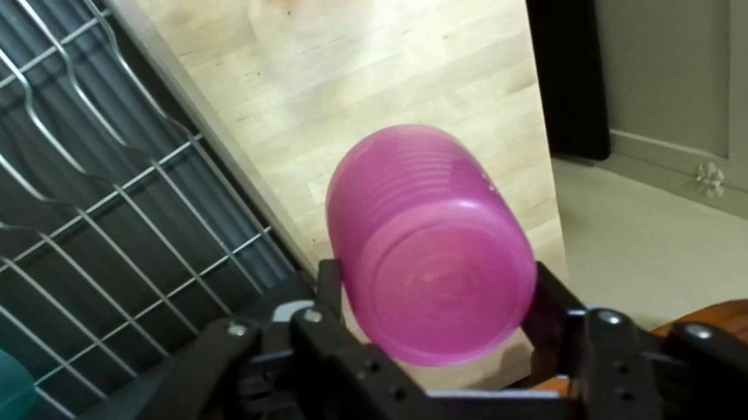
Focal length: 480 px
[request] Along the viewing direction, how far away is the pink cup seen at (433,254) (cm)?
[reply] 13.9 centimetres
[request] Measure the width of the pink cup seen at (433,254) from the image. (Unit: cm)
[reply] 5.4 centimetres
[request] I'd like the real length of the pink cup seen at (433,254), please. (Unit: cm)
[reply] 9.1 centimetres
